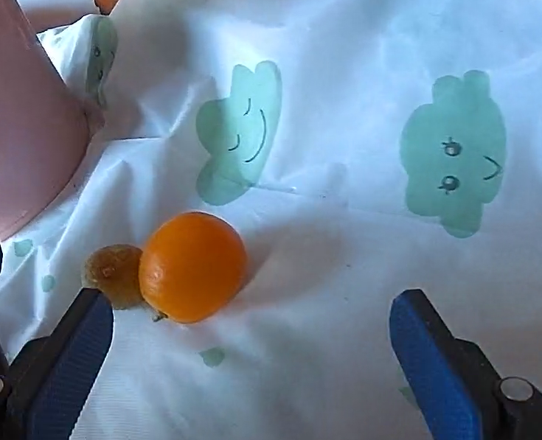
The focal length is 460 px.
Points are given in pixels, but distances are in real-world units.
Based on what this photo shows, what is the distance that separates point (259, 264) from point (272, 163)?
0.048 metres

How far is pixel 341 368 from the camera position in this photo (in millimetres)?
140

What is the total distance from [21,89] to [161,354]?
0.504 feet

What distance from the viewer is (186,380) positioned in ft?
0.479

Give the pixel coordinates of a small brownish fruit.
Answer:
(113,274)

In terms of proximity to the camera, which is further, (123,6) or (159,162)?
(123,6)

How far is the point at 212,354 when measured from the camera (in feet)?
0.496

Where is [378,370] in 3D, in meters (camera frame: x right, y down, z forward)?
(0.034, 0.048, 0.136)

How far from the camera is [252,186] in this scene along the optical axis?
0.199 metres

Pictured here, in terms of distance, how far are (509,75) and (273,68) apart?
4.01 inches

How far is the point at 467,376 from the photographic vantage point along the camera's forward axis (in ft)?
0.262

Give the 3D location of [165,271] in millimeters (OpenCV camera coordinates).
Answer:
(-34, 17, 145)

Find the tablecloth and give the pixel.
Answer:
(391,140)

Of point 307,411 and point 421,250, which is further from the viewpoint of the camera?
point 421,250

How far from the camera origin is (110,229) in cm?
18.2

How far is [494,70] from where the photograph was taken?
0.163 m

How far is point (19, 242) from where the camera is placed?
211 mm

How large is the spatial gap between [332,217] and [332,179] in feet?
0.059

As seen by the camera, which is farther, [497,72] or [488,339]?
[497,72]
